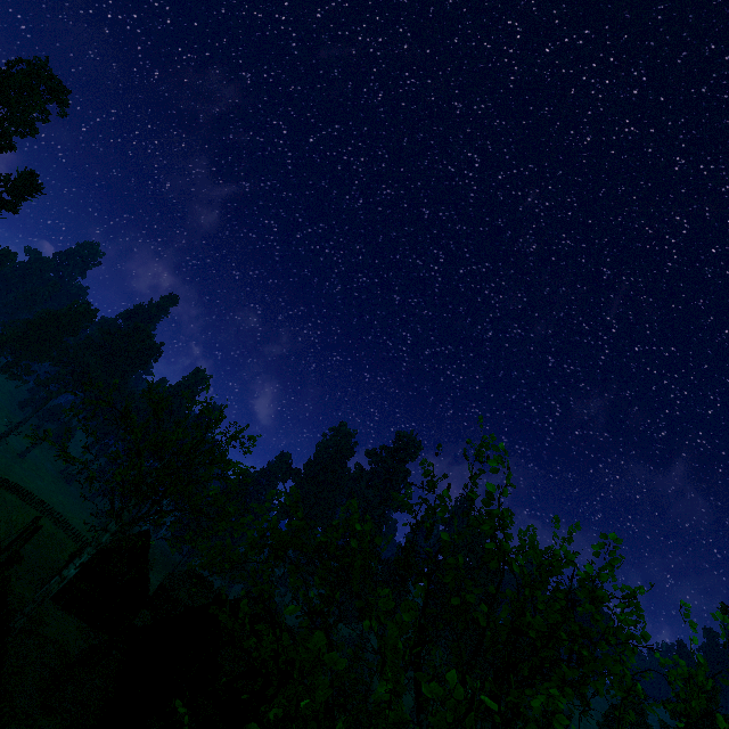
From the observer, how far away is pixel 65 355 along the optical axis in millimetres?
76375

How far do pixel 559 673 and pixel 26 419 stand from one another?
9661 cm

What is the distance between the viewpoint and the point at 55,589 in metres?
20.4

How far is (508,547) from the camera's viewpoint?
19.1 ft

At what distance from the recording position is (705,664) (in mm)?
4840

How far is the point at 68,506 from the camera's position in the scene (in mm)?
70812

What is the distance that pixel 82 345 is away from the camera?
257ft

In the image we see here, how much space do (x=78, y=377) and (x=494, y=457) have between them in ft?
314

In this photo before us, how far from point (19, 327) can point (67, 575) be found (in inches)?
3313

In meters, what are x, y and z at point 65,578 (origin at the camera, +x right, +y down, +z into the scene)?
(-16.96, 12.11, 20.67)

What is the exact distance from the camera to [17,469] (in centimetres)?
6750

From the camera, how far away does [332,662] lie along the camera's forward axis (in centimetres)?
321

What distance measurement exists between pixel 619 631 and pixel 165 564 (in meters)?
93.1

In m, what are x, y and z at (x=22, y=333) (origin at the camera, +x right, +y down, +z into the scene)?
(-66.09, -6.05, 70.38)

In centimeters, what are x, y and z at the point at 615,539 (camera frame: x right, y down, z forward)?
(465, 324, 675)

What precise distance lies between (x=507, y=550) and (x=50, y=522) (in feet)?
214

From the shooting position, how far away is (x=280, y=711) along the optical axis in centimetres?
276
